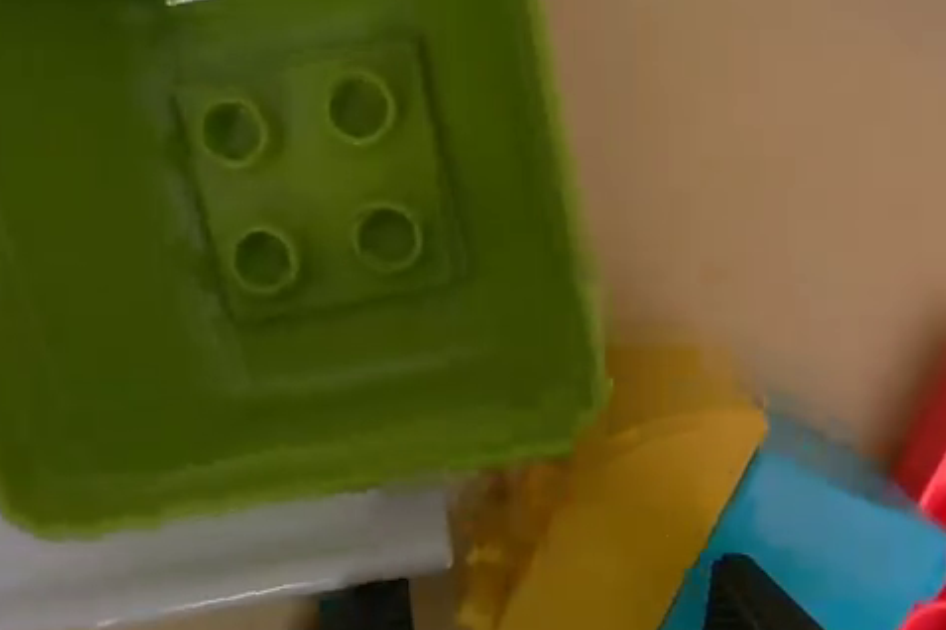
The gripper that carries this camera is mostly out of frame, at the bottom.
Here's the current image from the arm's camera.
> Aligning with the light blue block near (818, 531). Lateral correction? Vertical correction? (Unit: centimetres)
Right by 3.3 centimetres and up by 0.4 centimetres
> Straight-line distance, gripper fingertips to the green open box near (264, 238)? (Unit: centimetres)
6.5 centimetres
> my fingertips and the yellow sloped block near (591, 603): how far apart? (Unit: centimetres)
0.7 centimetres
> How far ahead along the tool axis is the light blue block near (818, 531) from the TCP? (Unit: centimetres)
0.8 centimetres
